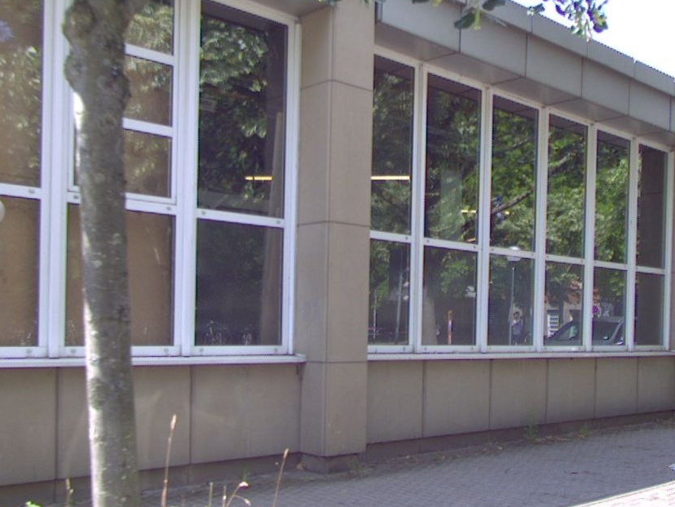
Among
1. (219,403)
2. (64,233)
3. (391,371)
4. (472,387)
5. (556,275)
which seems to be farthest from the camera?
(556,275)

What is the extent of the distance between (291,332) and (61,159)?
261cm

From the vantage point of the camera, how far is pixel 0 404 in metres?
5.63

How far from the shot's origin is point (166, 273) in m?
6.97

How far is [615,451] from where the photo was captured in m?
9.00

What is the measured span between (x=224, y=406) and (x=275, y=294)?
1326mm

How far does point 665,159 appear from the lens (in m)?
13.2

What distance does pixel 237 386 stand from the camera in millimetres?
7012

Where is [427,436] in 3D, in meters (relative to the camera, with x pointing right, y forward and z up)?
(0.99, 8.76, -1.93)

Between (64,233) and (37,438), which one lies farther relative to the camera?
(64,233)

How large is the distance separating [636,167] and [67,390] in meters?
9.18

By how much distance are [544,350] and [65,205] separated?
641 cm

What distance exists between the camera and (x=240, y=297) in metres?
8.83

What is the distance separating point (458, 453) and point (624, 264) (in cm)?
481

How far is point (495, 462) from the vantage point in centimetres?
808

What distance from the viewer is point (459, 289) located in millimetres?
9344

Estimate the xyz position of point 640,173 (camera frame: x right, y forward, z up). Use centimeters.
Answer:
(444, 1216, 111)

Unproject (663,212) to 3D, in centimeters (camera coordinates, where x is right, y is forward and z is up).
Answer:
(526, 1330, 60)

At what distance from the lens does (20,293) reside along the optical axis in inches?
239

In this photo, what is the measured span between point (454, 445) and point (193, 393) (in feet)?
11.7

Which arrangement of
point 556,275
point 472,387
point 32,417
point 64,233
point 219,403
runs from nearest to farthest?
point 32,417
point 64,233
point 219,403
point 472,387
point 556,275

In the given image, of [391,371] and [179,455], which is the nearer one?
[179,455]

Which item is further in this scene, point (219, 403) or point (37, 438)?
point (219, 403)
